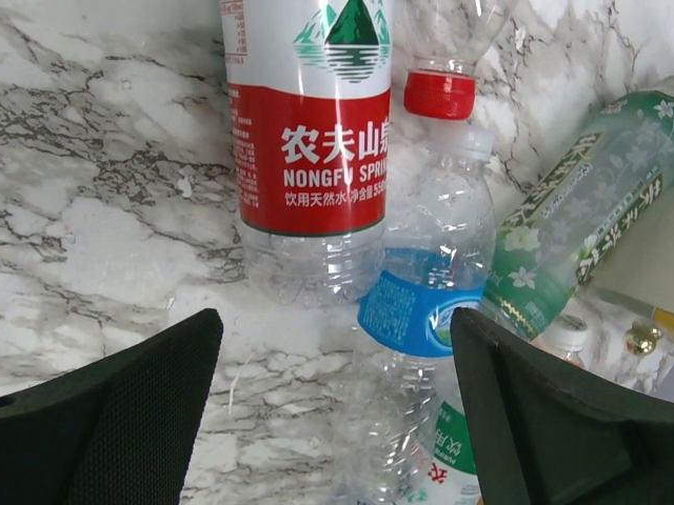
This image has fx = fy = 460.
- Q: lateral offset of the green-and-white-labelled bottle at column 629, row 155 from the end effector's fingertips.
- Right: 17.4 centimeters
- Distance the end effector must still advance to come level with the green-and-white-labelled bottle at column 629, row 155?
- 14.1 centimeters
